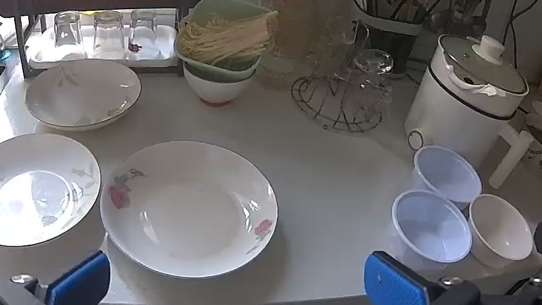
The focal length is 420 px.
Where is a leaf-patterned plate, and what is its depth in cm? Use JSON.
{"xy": [30, 189], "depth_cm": 48.0}
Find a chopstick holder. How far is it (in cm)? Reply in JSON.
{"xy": [388, 10], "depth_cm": 72.9}
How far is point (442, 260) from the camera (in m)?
0.444
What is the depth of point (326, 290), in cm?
44.4
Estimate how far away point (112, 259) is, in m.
0.431
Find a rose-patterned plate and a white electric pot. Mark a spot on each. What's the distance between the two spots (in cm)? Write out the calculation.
Rose-patterned plate: at (190, 208), depth ≈ 49.6 cm
White electric pot: at (470, 97), depth ≈ 54.0 cm
Difference in the image plane ≈ 42.8 cm
Depth difference = 54.0 − 49.6 = 4.4 cm
Distance = √(difference in the image plane² + depth difference²) = √(42.8² + 4.4²) = 43.0 cm
